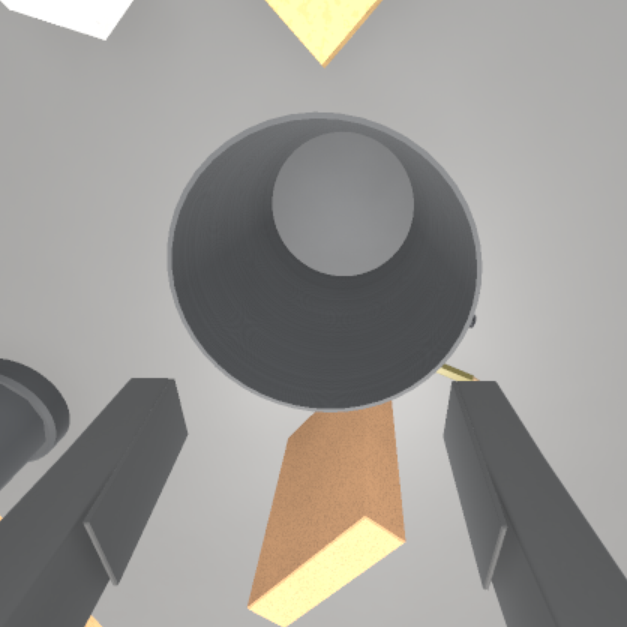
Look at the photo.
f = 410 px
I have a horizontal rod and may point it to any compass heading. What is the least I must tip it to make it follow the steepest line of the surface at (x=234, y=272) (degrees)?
88

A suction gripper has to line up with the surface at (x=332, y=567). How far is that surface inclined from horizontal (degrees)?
0

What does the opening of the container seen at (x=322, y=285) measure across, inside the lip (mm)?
98

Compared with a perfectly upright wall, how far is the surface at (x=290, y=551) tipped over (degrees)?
0

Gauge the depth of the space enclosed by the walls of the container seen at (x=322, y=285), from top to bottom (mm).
133

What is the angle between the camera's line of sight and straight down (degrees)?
25

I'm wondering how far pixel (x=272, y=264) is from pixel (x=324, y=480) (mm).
128

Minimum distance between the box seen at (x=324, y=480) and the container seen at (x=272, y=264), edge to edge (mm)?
64

